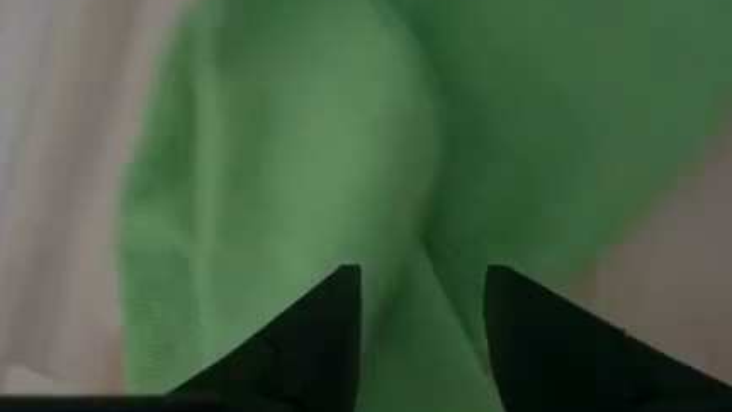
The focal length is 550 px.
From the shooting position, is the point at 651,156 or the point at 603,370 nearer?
the point at 603,370

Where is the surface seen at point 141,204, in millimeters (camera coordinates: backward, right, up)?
(-209, -84, 1)

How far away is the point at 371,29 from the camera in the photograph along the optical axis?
0.607ft

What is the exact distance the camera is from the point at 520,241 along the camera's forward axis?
16.4 cm

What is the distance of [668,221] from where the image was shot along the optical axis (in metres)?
0.153

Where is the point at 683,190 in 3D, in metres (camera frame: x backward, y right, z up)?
(-0.153, 0.091, 0.004)

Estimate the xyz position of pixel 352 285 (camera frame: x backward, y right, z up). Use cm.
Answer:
(-9.5, -0.2, -1.4)

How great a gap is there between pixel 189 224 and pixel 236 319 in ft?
0.132

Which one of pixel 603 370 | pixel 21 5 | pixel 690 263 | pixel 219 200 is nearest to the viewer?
pixel 603 370

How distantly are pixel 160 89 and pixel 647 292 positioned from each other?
0.184 m

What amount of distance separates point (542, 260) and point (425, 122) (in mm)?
55

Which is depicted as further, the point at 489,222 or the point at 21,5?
the point at 21,5

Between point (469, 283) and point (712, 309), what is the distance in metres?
0.066

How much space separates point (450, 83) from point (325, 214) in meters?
0.059

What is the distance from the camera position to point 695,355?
0.146 m

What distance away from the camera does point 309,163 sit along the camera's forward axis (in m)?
0.185

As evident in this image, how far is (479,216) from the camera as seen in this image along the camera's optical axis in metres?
0.168

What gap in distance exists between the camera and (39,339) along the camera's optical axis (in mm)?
224

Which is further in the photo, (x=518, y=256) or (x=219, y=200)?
(x=219, y=200)

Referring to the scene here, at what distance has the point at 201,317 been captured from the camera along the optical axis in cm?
19.1

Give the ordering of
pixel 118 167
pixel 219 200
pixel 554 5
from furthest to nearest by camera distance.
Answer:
pixel 118 167
pixel 219 200
pixel 554 5

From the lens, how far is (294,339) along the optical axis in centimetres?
7.3
